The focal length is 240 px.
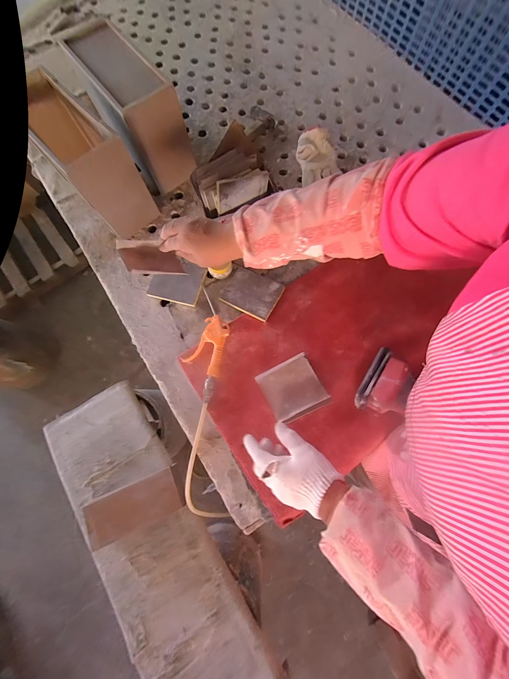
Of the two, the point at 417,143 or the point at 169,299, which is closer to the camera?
the point at 169,299

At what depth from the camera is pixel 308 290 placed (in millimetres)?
566

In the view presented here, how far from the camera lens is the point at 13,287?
1262 mm

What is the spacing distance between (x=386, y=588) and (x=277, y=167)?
2.805 feet

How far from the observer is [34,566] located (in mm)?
1042

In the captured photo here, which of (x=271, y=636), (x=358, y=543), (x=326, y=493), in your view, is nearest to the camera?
(x=358, y=543)

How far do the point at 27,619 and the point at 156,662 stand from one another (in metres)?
0.833

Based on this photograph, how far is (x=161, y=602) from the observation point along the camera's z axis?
70.5 cm

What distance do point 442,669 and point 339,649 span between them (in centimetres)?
129.3

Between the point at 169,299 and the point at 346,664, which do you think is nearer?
the point at 169,299

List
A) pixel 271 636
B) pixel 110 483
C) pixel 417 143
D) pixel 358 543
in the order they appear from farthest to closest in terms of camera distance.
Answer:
pixel 271 636 → pixel 110 483 → pixel 417 143 → pixel 358 543

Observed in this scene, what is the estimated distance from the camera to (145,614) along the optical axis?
702 millimetres

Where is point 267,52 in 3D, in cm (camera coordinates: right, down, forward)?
(4.2, -92.6, 77.2)

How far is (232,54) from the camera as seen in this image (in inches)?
30.41

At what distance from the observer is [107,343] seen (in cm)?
133.2

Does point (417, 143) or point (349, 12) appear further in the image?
point (349, 12)

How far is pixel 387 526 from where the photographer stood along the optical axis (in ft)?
0.957

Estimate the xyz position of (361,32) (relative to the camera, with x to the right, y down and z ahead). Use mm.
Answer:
(346, -992, 774)

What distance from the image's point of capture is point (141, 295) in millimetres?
582

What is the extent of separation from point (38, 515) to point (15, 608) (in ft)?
1.061

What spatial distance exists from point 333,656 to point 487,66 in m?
2.106

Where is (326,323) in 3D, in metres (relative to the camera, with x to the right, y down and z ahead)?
(0.166, -0.037, 0.554)

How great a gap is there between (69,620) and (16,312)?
1.485 m
